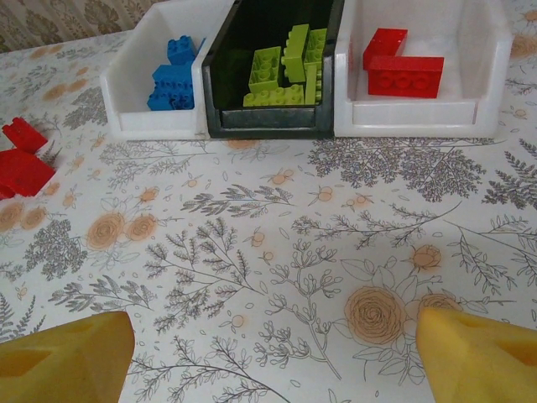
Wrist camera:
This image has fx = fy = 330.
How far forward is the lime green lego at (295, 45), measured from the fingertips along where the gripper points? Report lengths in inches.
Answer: 12.7 in.
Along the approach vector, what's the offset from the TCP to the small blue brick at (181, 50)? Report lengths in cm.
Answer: 36.9 cm.
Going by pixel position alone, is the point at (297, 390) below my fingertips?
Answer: Yep.
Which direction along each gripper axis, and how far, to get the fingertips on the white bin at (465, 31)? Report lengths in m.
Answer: Right: 0.187 m, up: 0.088 m, forward: 0.279 m.
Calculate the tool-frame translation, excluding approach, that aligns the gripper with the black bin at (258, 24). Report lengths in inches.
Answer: Left: 0.5 in, up: 3.8 in.
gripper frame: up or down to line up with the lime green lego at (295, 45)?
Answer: Up.
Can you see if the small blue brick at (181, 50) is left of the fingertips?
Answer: Yep.
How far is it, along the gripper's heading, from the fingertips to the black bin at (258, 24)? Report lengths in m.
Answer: 0.365 m.
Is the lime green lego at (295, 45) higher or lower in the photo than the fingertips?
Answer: Higher.
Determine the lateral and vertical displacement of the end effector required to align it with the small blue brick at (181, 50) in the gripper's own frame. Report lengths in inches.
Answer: Left: 4.2 in, up: 2.8 in.
